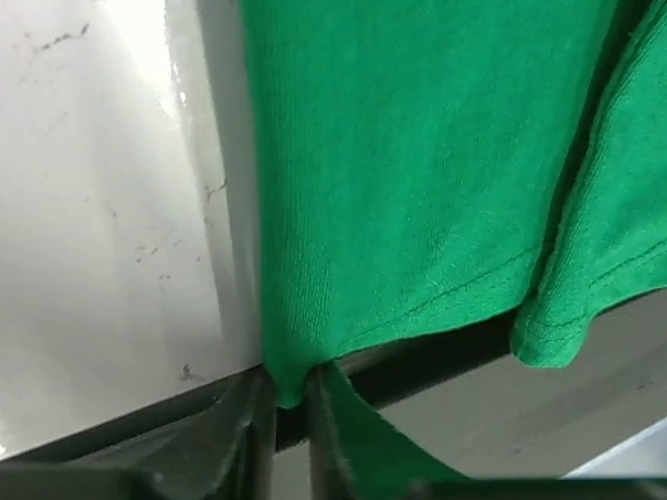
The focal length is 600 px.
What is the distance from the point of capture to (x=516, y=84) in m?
0.118

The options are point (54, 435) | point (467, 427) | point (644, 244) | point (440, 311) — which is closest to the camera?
point (54, 435)

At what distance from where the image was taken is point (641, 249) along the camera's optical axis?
0.166 meters

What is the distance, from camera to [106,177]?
0.087 m

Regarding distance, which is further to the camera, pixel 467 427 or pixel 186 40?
pixel 467 427

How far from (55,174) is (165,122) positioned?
1.7cm

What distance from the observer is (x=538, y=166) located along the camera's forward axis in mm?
133

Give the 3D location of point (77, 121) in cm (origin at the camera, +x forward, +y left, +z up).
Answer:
(8.0, 3.5, 1.8)

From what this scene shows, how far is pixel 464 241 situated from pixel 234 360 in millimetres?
56

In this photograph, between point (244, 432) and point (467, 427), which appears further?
point (467, 427)

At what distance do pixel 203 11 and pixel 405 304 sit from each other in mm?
77

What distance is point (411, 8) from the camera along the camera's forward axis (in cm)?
9.6

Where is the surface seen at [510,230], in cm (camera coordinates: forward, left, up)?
(14.1, -4.0, 0.4)

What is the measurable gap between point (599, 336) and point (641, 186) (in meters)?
0.079

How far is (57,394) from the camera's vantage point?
10.4cm

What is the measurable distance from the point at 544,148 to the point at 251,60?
7.1 cm

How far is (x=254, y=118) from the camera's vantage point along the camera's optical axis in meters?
0.095

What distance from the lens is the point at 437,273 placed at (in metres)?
0.135

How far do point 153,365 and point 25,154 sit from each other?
0.049 metres

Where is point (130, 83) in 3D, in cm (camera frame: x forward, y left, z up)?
(8.2, 2.8, 2.3)

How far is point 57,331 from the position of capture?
0.097 m

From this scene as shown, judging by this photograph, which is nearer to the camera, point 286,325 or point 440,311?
point 286,325

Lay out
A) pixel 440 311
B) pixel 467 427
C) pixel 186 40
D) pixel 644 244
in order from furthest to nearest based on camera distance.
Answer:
pixel 467 427, pixel 644 244, pixel 440 311, pixel 186 40
